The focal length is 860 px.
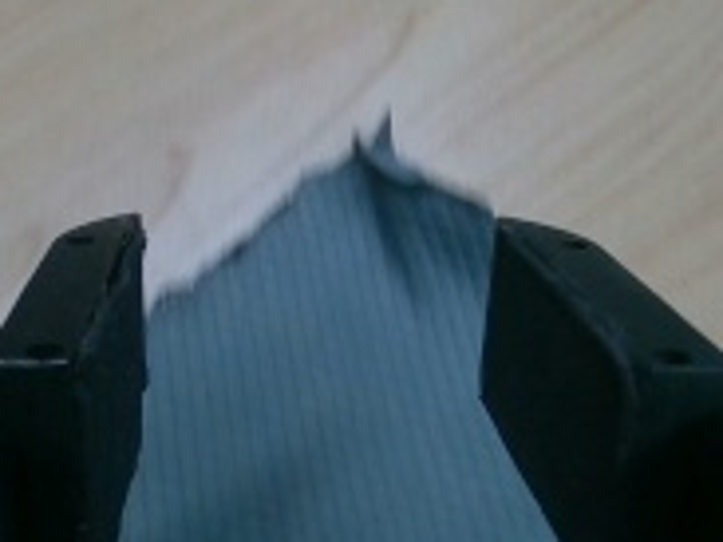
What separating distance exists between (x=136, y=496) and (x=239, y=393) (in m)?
0.025

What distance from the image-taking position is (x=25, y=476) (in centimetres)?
7.1

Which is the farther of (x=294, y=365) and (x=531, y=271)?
(x=294, y=365)

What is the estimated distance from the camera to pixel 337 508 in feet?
0.471

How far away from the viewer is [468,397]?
157 millimetres

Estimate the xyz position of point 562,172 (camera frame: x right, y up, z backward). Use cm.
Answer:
(4.1, 2.0, -18.4)

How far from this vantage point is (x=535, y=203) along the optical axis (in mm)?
178

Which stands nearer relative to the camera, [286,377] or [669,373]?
[669,373]

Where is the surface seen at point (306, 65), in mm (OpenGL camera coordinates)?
(-12, 45, -186)

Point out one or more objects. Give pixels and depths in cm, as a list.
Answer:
- small raised point (377,148): 17.8 cm

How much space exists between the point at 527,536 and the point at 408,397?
2.9 cm

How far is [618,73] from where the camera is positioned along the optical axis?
199 mm

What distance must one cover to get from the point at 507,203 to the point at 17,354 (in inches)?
4.87

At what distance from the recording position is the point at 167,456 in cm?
14.2

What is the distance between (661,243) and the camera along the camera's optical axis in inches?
7.06

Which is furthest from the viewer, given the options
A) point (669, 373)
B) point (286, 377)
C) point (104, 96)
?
point (104, 96)

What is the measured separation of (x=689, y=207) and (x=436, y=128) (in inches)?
2.09

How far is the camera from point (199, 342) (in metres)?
0.152
